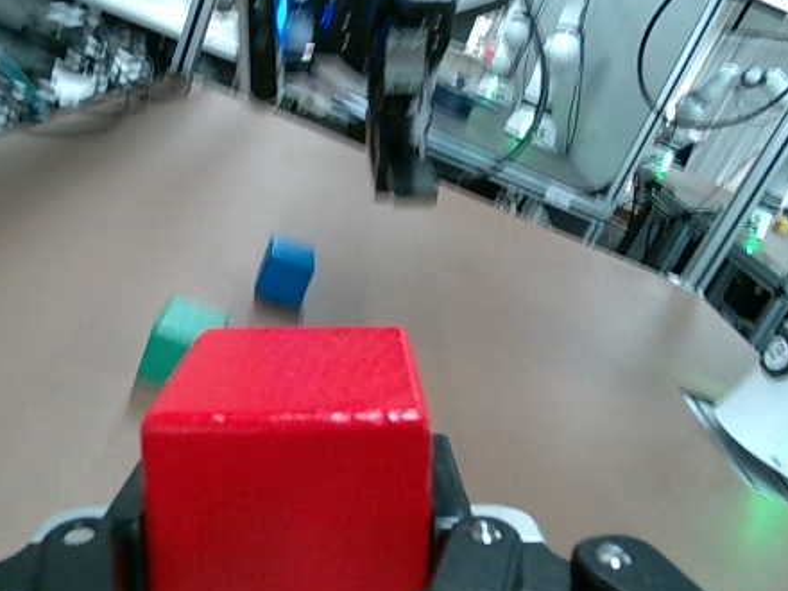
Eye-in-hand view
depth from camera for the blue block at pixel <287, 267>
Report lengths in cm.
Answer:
71.9 cm
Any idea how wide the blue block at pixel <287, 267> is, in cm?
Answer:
5.4 cm
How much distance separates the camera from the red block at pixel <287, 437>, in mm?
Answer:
113 mm
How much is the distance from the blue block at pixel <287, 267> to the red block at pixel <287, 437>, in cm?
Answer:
60.8 cm
